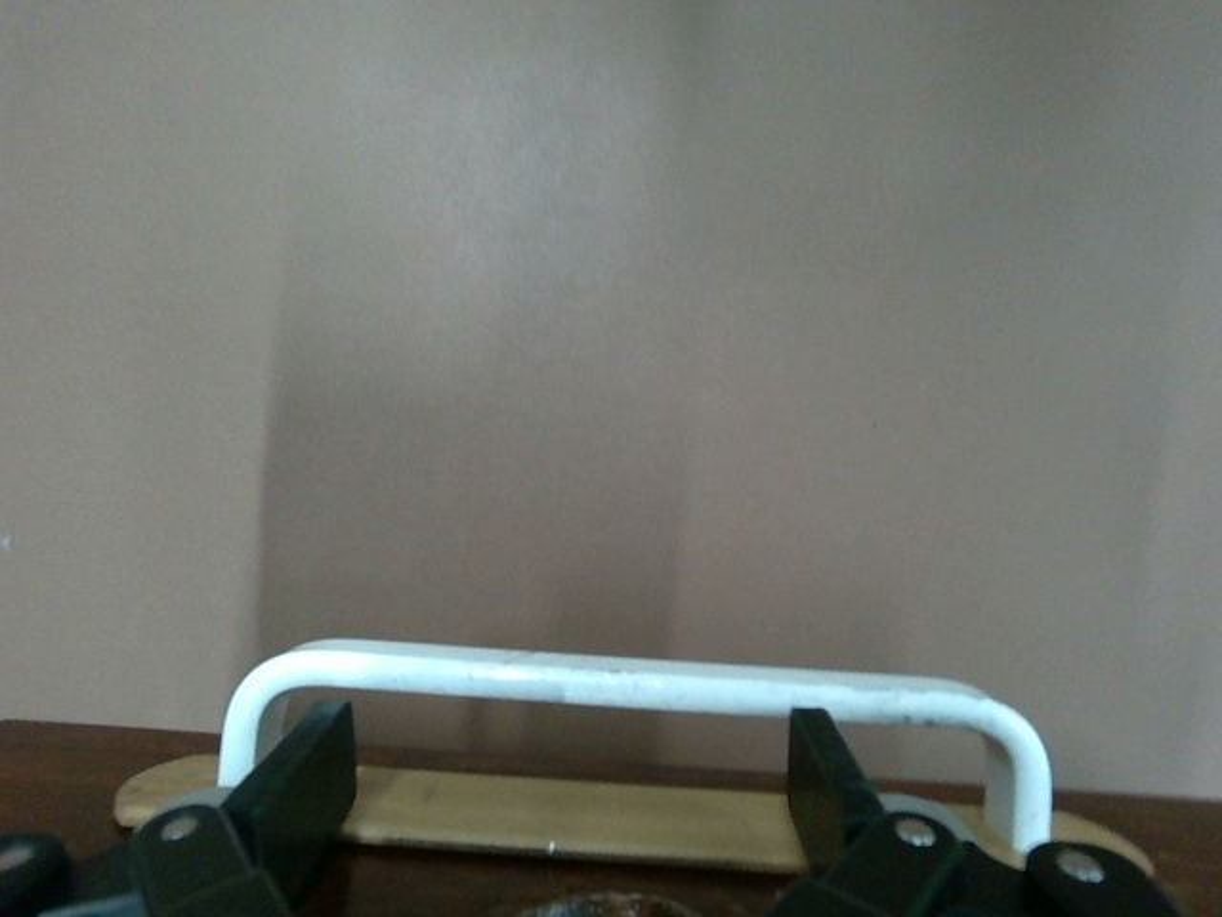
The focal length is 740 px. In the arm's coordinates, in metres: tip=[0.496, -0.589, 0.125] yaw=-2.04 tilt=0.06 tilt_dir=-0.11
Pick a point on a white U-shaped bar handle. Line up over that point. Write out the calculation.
White U-shaped bar handle: pixel (632, 679)
Where the gripper would land: (599, 608)
Error right in the picture ~ 0.015 m
Error up in the picture ~ 0.020 m, after correcting for the viewing angle (in raw pixels, the point is below the landing spot)
Picture right, in the arm's axes = (cos(yaw), sin(yaw)) = (cos(-2.04), sin(-2.04)) = (-0.452, -0.892)
Picture up, in the arm's axes = (-sin(yaw), cos(yaw)) = (0.892, -0.452)
Move = error right * picture right + error up * picture up = 0.015 * (-0.452, -0.892) + 0.020 * (0.892, -0.452) = (0.011, -0.022) m
Target = tip + move = (0.496, -0.589) + (0.011, -0.022) = (0.507, -0.611) m
Distance to move = sqrt(0.011**2 + (-0.022)**2) = 0.025 m
Lined up to begin with (within 0.02 m)? 0.025 >= 0.02, so no
